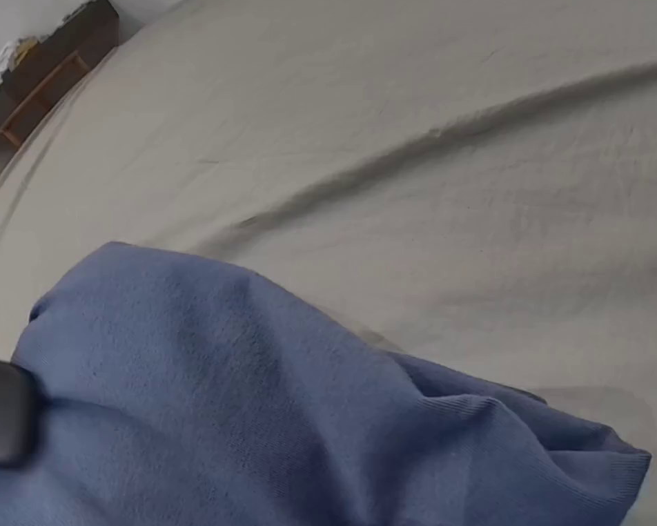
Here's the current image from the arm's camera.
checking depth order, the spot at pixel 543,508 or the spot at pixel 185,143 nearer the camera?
The spot at pixel 543,508
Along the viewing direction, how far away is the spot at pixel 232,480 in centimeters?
10.7 centimetres
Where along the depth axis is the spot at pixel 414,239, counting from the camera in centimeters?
16.9 centimetres
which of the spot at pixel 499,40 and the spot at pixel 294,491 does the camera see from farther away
The spot at pixel 499,40
